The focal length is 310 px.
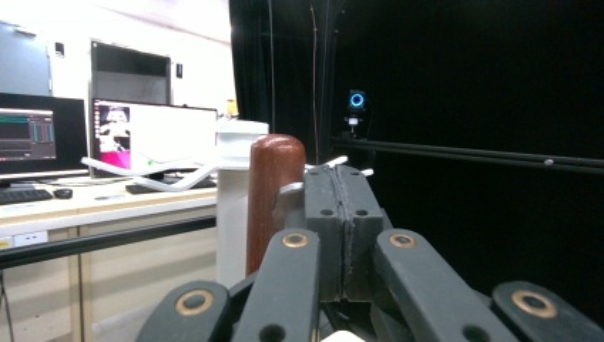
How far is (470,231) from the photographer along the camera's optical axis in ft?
3.60

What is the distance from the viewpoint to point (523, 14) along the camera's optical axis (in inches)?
36.79

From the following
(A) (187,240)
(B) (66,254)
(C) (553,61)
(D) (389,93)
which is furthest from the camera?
(A) (187,240)

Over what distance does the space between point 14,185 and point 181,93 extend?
320.1cm

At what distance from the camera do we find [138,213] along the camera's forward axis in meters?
1.26

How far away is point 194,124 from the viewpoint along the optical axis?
1.66m

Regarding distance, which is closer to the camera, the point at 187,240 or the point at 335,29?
the point at 335,29

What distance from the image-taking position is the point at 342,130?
1.43m

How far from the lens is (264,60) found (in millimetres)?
1495

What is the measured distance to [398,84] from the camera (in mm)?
1241

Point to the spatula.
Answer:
(275,193)

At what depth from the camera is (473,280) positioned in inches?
43.36

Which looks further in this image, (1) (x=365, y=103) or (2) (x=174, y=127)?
(2) (x=174, y=127)

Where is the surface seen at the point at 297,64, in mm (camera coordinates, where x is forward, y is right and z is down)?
(1382, -26, -476)

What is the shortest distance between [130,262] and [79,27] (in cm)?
331.6

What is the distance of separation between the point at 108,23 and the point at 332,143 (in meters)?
3.57

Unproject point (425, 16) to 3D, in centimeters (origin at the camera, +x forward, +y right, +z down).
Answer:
(113.9, 45.4, -57.4)

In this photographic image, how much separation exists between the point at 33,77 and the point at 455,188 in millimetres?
4034
